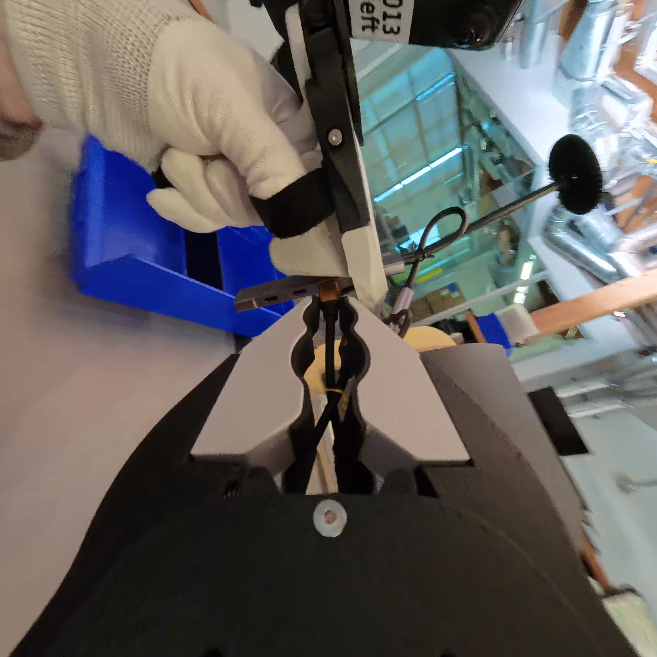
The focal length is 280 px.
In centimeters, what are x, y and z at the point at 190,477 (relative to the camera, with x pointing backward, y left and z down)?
(-5.9, 3.0, 3.2)

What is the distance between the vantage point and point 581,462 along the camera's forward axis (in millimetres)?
3276

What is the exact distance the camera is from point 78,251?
275 millimetres

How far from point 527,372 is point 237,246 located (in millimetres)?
3770

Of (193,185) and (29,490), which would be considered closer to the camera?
(193,185)

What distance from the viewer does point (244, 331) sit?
1.563 feet

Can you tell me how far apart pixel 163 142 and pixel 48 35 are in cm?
4.8

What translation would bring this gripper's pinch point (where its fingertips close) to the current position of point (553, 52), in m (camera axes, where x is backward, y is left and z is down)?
(-2.628, -2.273, -2.773)

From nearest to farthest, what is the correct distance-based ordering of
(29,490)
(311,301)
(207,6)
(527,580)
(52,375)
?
(527,580) < (311,301) < (29,490) < (52,375) < (207,6)

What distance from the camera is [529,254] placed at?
387.7cm

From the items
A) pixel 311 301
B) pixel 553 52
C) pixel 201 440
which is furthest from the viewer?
pixel 553 52

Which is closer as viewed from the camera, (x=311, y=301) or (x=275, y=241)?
(x=311, y=301)

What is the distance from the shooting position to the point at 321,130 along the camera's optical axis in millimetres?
111

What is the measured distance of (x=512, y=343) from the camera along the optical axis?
1375mm

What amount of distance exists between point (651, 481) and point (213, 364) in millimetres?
4763

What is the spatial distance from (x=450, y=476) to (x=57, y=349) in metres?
0.346

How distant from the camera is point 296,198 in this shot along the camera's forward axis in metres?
0.126

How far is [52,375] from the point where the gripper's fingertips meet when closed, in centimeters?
27.3

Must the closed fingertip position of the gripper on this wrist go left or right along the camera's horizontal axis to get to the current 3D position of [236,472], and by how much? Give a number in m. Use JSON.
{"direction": "left", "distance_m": 0.021}

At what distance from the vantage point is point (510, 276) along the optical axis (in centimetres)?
463.0

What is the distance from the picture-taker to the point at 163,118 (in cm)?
12.5

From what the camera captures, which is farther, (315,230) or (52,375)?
(52,375)

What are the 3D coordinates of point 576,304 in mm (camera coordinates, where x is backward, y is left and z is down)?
(-2144, -1925, -188)

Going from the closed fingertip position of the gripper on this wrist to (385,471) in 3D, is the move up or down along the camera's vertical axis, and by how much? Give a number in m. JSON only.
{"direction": "down", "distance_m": 0.051}

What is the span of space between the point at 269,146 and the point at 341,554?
14.3 cm

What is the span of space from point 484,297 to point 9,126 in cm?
423.0

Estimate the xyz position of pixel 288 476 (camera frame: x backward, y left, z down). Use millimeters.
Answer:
(-105, 15, 56)
